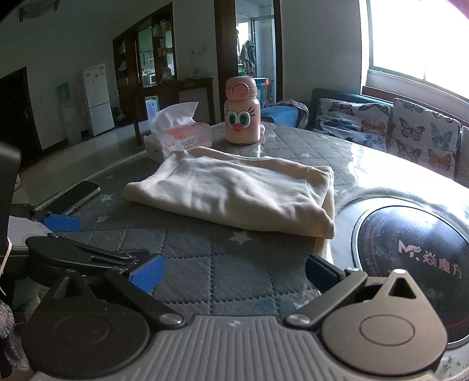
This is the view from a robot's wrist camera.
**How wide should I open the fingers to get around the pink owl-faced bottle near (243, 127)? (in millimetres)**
79 mm

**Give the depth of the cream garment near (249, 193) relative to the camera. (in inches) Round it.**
10 in

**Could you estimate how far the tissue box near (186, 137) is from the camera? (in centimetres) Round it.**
42 cm

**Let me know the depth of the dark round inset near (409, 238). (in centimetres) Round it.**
22 cm

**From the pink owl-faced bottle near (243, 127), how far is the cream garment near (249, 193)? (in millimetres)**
246 mm

